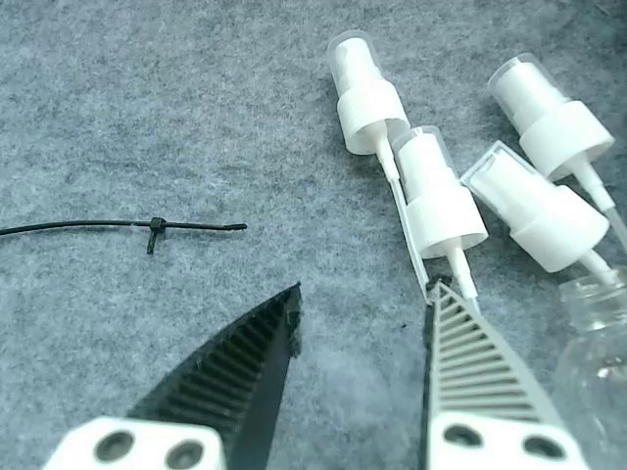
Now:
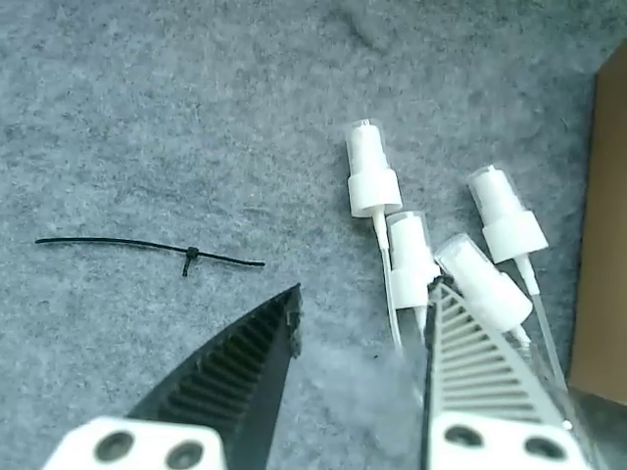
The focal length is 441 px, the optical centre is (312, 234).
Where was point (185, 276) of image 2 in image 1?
[151, 255]
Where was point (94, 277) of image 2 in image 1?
[46, 272]
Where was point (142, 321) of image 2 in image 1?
[103, 318]
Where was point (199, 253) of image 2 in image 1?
[166, 224]
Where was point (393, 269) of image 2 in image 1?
[408, 203]
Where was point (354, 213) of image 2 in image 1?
[349, 146]
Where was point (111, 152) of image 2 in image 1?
[62, 128]
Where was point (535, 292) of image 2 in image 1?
[608, 205]
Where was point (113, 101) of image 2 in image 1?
[63, 74]
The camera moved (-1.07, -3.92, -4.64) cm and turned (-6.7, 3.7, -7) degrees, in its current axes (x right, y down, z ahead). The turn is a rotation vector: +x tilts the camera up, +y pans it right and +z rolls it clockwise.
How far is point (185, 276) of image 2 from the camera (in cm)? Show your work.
In image 1: (151, 255)
Lens distortion: small
Without the rotation = (151, 255) rotated by (6.7, -3.7, 7) degrees = (119, 181)
Shift in y = 181 - 276 = -95 px
Pixels from centre = 181 - 234 = -53 px
Depth = (focal length × move down - pixels from centre × move ahead) / shift = (441 × (-3.92) - (-53) × (-4.64)) / (-95) = (-1728.72 - 245.92) / (-95) = -1974.64 / (-95) = 20.8 cm
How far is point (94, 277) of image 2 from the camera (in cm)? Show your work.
In image 1: (46, 272)
Lens distortion: small
Without the rotation = (46, 272) rotated by (6.7, -3.7, 7) degrees = (6, 185)
Shift in y = 185 - 277 = -92 px
Pixels from centre = 185 - 234 = -49 px
Depth = (focal length × move down - pixels from centre × move ahead) / shift = (441 × (-3.92) - (-49) × (-4.64)) / (-92) = (-1728.72 - 227.36) / (-92) = -1956.08 / (-92) = 21.3 cm
